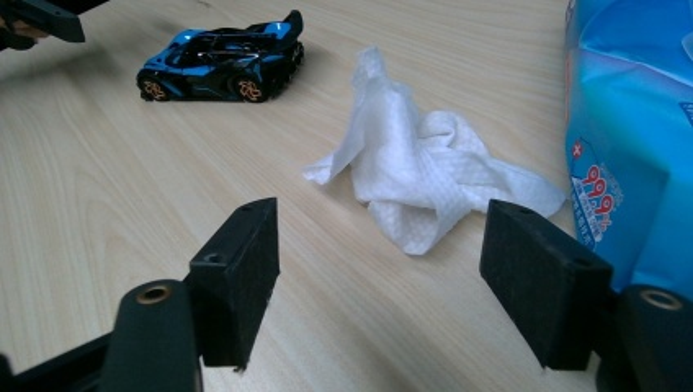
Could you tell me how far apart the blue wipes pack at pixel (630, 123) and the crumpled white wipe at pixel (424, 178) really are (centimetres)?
7.2 centimetres.
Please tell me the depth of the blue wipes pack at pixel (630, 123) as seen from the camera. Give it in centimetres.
11.6 centimetres.
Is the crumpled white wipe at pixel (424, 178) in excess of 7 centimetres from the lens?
Yes.
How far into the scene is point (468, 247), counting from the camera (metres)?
0.153 metres.
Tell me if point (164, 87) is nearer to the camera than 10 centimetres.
No.
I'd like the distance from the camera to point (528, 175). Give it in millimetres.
160 millimetres.
